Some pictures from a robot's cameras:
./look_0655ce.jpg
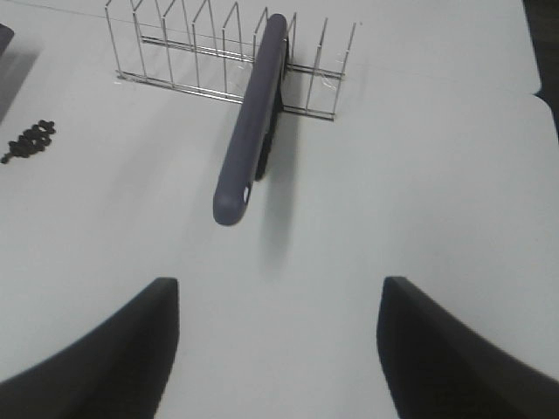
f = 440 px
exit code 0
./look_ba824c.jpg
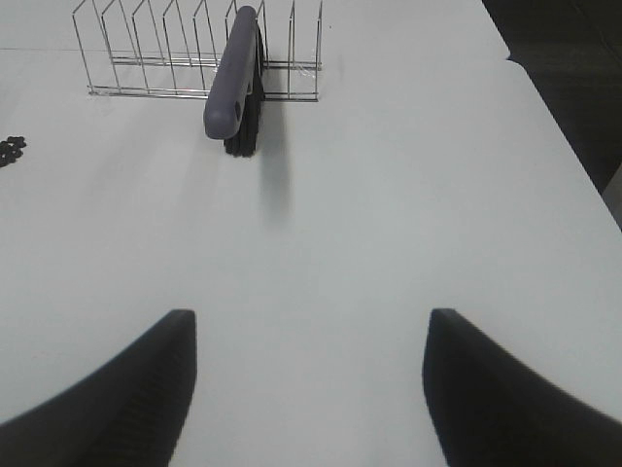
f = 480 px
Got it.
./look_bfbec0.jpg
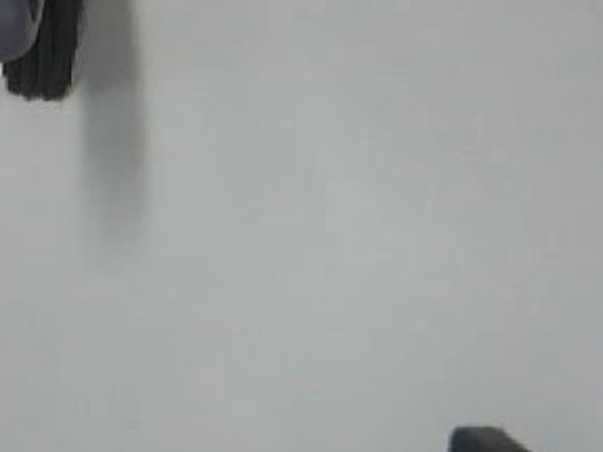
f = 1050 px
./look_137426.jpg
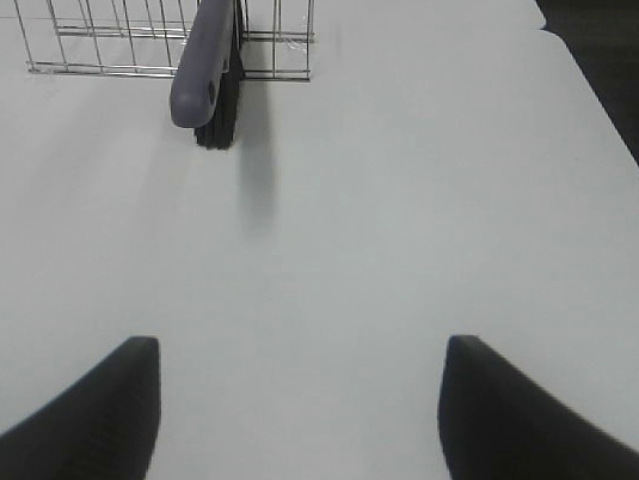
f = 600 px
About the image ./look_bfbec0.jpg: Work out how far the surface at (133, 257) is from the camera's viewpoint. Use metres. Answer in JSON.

{"value_m": 0.471}

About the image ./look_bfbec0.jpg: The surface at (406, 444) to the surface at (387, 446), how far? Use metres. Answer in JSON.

{"value_m": 0.008}

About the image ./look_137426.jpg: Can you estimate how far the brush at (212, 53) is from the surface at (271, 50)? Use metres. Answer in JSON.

{"value_m": 0.246}

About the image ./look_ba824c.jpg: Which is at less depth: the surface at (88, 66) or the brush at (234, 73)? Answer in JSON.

{"value": "brush at (234, 73)"}

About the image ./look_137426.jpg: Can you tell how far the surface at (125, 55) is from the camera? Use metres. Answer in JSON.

{"value_m": 0.645}

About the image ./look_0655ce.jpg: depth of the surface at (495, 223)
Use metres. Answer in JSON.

{"value_m": 0.509}

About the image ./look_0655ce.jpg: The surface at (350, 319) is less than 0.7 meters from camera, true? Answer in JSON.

{"value": true}

